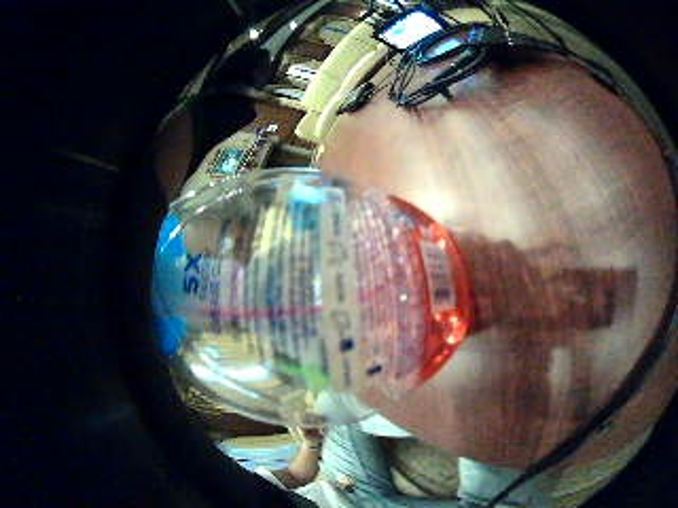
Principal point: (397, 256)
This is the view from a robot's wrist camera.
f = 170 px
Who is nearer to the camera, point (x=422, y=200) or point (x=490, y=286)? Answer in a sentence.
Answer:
Looking at point (x=422, y=200) and point (x=490, y=286), the camera sits closer to point (x=490, y=286).
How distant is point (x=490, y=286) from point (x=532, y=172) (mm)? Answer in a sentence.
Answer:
A straight line from point (x=532, y=172) to point (x=490, y=286) would be 78 mm long.
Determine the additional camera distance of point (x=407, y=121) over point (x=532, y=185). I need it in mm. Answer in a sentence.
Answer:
The camera's distance to point (x=407, y=121) is greater than its distance to point (x=532, y=185) by 91 mm.
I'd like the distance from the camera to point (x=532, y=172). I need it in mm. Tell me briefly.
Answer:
Point (x=532, y=172) sits 76 mm from the camera.
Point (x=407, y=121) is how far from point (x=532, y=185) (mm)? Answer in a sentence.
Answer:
A straight line from point (x=532, y=185) to point (x=407, y=121) would be 166 mm long.
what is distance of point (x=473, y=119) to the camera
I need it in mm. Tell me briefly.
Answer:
The depth of point (x=473, y=119) is 106 mm.
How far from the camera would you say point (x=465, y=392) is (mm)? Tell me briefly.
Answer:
Point (x=465, y=392) sits 95 mm from the camera.
